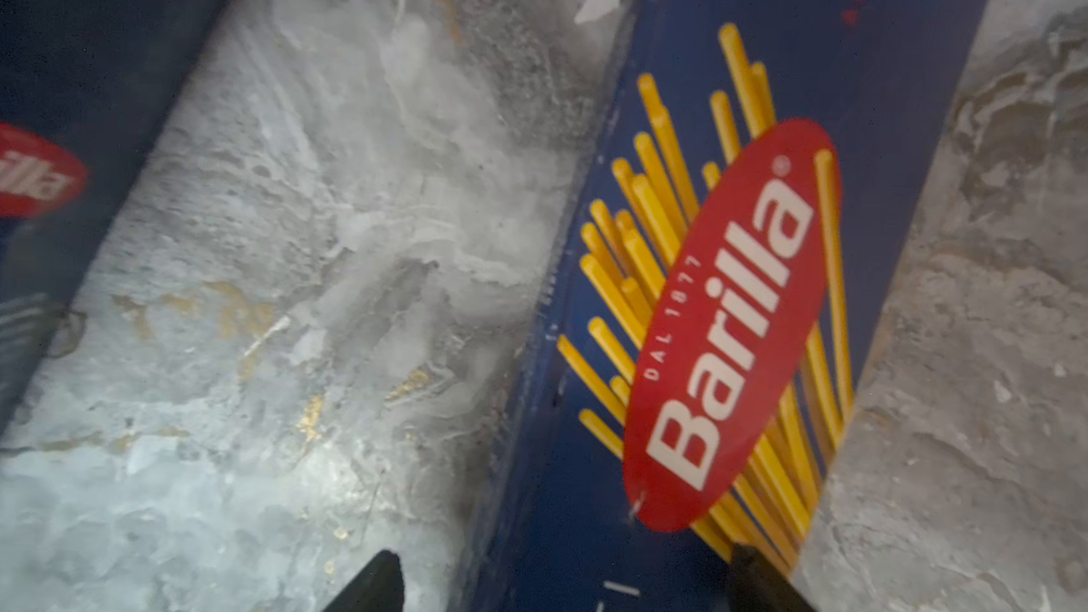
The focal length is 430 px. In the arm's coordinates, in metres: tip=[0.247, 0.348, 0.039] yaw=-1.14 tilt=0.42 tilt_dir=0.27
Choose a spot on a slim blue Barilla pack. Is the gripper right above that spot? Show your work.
Slim blue Barilla pack: at (729, 322)
Going straight down, the gripper lands at: (570, 575)
Error right in the picture ≈ 0.033 m
Error up in the picture ≈ 0.052 m
Picture right, in the arm's axes = (cos(yaw), sin(yaw)) = (cos(-1.14), sin(-1.14)) = (0.418, -0.909)
Picture up, in the arm's axes = (-sin(yaw), cos(yaw)) = (0.909, 0.418)
Move = error right × picture right + error up × picture up = 0.033 × (0.418, -0.909) + 0.052 × (0.909, 0.418) = (0.061, -0.008) m
Goal = tip + move = (0.247, 0.348) + (0.061, -0.008) = (0.308, 0.340) m
Length of the move = √(0.061² + (-0.008)²) = 0.062 m
Lined up (within 0.02 m)? 0.062 ≥ 0.02, so no
